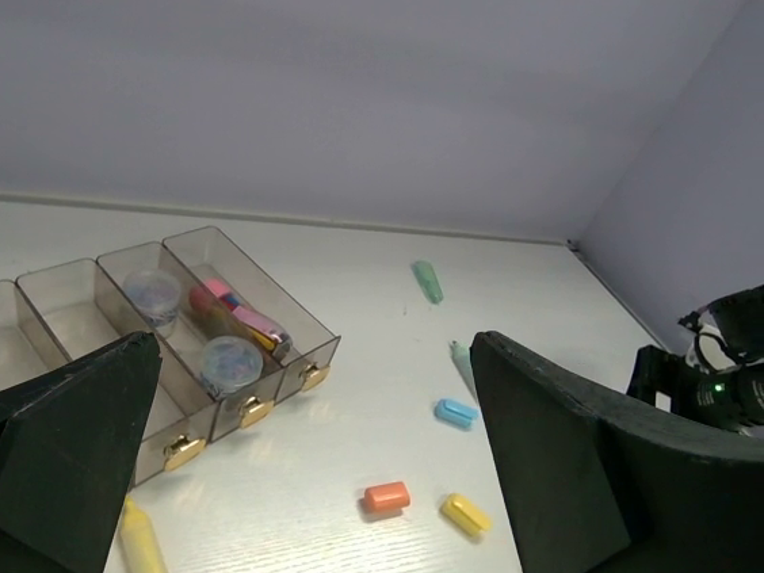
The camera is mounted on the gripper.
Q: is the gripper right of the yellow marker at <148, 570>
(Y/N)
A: Y
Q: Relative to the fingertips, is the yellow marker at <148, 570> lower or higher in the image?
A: lower
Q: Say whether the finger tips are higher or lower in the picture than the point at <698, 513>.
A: higher
